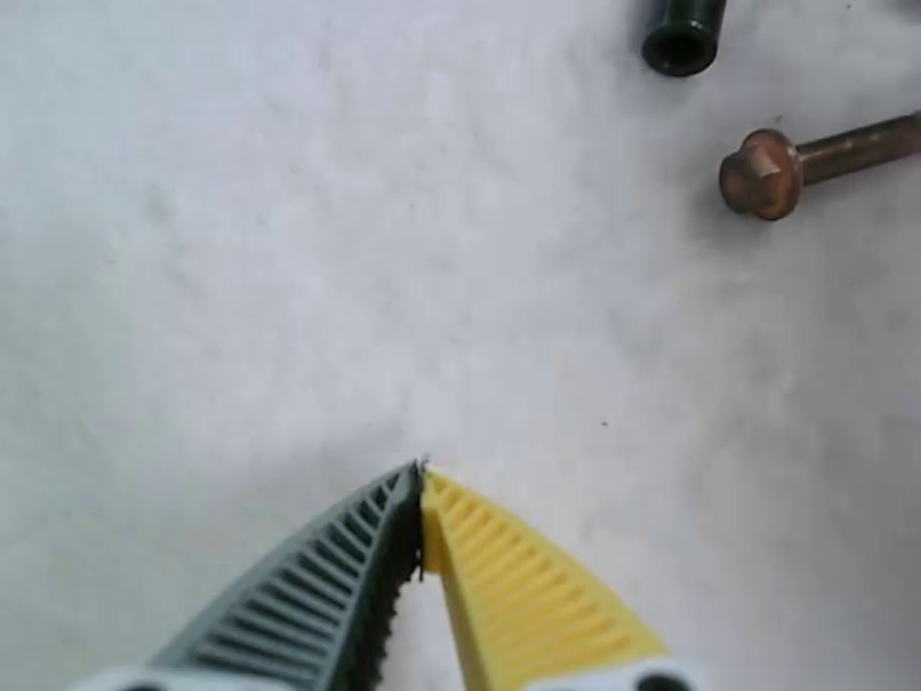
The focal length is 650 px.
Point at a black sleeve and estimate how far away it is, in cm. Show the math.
Position in the image: (679, 32)
Opposite edges: (645, 38), (718, 38)
Size in pixels = 718 - 645 = 73 px
True size ~ 1.8 cm
Distance = focal length * true size / size in pixels = 650 * 1.8 / 73 = 16.0 cm
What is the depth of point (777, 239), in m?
0.156
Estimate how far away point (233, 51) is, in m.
0.177
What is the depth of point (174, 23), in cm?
18.0
